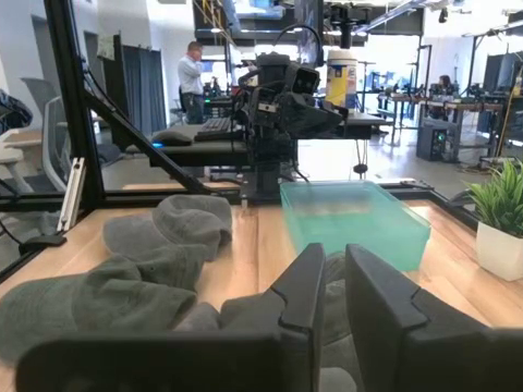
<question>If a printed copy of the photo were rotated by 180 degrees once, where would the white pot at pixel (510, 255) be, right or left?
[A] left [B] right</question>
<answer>[A]</answer>
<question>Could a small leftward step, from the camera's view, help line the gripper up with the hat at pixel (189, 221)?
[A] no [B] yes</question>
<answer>[B]</answer>
